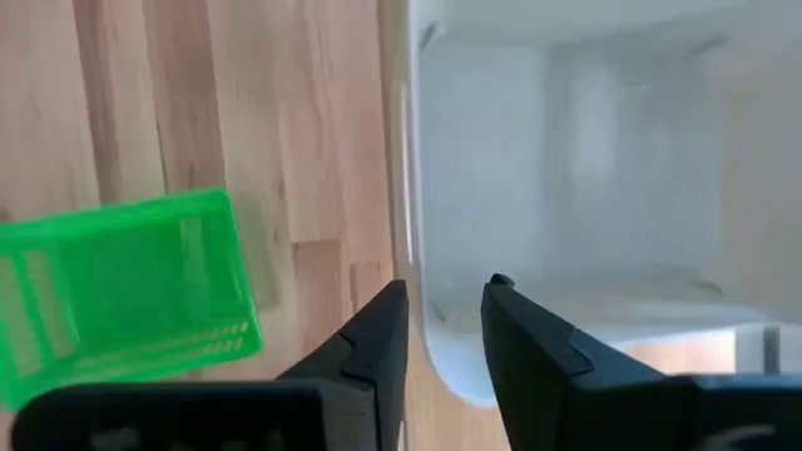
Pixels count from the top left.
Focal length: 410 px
If the robot picked up the white bin seen at (x=605, y=168), would it need to carry it left or right to reach the small green basket seen at (x=127, y=305)? left
Relative to the photo, should the small green basket seen at (x=127, y=305) be pushed down or up so it arrives at the white bin seen at (x=605, y=168)? up
Would the fingertips overshoot the white bin seen at (x=605, y=168) if the gripper advanced 27 cm? True or false? true
